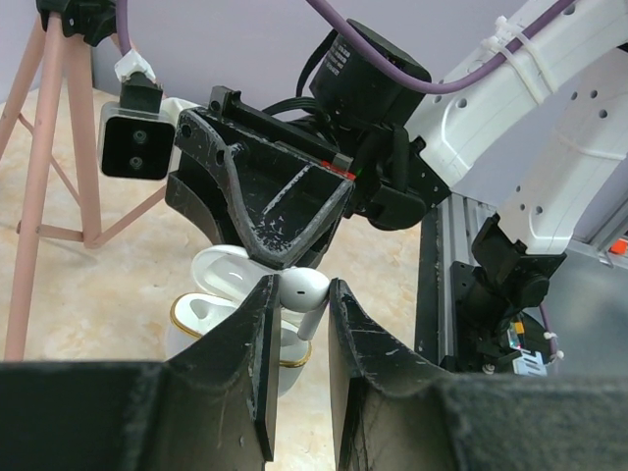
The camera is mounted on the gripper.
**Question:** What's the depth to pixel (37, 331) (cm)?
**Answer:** 39.5

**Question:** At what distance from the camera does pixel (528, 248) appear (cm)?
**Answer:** 43.5

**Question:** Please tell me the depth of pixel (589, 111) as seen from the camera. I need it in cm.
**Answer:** 36.8

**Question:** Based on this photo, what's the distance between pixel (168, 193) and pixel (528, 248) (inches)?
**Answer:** 14.1

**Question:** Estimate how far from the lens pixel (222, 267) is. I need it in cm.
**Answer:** 16.2

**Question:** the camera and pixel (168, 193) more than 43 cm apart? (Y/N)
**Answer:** N

